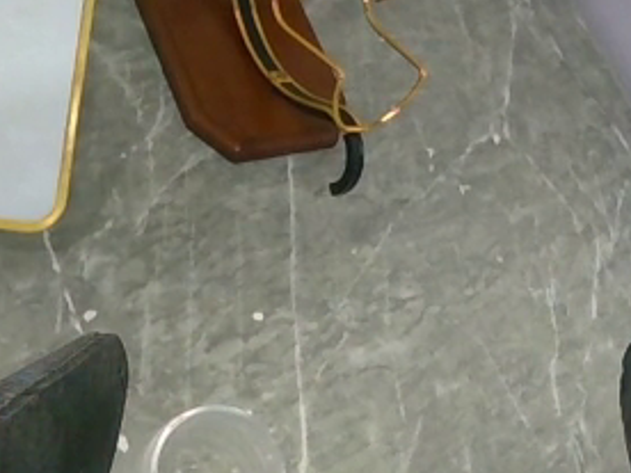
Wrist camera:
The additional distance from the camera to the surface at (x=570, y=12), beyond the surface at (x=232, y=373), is 33.4 centimetres.
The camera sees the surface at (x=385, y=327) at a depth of 65.4 centimetres.
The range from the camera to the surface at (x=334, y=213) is 68.2 centimetres.
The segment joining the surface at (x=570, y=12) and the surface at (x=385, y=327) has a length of 45.8 centimetres.
